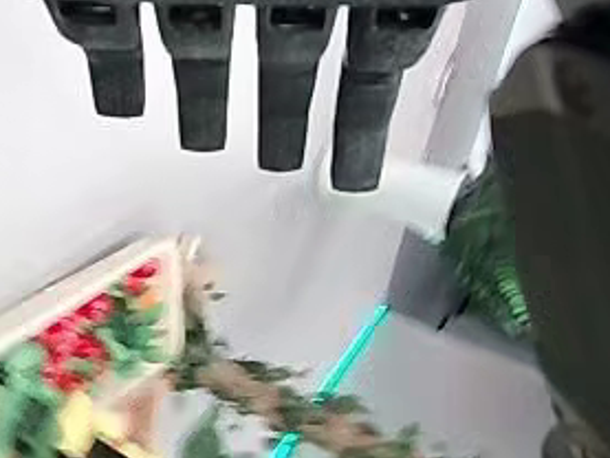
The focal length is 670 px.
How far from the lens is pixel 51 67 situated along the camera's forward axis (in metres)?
0.88

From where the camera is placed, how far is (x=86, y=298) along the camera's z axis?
99.9 centimetres

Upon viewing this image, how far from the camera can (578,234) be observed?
0.06m

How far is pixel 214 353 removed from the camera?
47.51 inches

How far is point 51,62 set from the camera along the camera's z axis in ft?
2.88

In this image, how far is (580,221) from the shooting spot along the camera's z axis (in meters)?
0.06

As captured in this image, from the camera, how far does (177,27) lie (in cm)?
12.7

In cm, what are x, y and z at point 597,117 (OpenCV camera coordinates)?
(2.3, -0.9, 5.7)

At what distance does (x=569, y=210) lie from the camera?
6.3cm

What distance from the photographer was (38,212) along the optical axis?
960 mm
